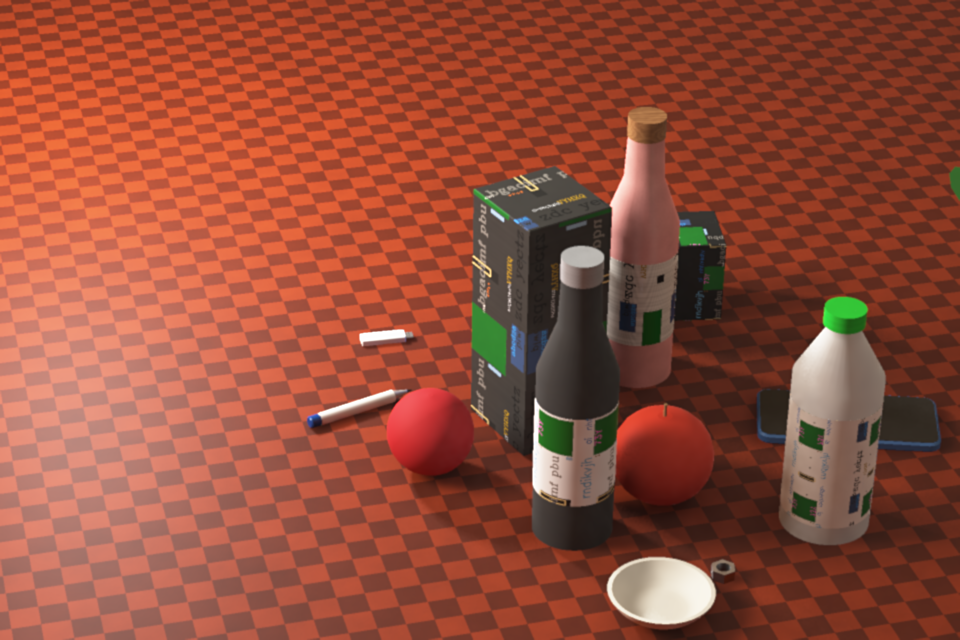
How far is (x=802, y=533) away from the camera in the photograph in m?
1.766

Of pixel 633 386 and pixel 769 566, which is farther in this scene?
pixel 633 386

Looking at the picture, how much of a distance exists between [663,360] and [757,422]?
9.8cm

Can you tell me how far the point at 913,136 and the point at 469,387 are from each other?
62.8 centimetres

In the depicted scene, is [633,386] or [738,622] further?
[633,386]

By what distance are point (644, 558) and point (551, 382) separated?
14.6cm

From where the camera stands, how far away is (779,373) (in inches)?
77.30

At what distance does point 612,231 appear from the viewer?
1.881 meters

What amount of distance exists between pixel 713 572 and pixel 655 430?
117 millimetres

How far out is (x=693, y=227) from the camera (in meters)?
2.021

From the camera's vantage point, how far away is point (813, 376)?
170.5cm

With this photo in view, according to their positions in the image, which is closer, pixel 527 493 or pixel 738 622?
pixel 738 622

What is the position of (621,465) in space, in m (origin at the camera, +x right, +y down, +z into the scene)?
(0.105, 0.108, 1.778)

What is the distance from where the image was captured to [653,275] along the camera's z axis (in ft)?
6.197

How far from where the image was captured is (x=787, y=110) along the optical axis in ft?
7.804

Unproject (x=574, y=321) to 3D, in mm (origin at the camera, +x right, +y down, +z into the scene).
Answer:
(66, 1, 1669)

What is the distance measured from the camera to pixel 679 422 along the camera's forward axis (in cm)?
177.5
